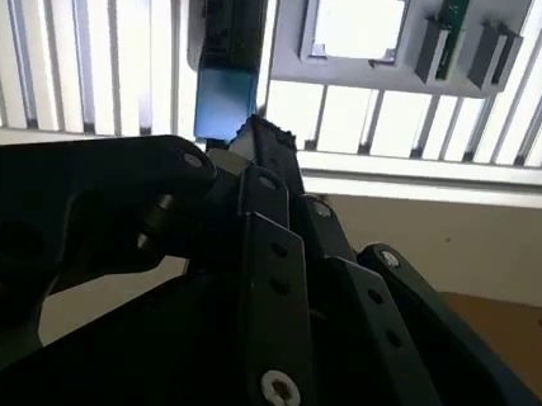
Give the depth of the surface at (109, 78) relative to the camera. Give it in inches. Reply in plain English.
From where the picture was taken, the surface at (109, 78) is about 12.8 in away.
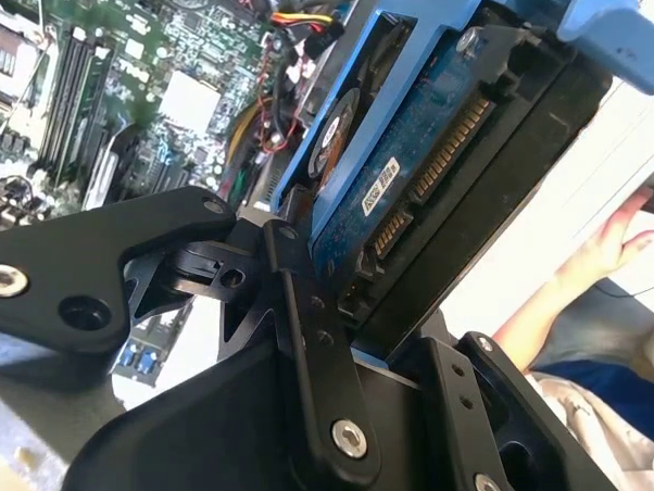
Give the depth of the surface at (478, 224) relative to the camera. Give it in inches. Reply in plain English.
From where the picture was taken, the surface at (478, 224) is about 3.6 in away.
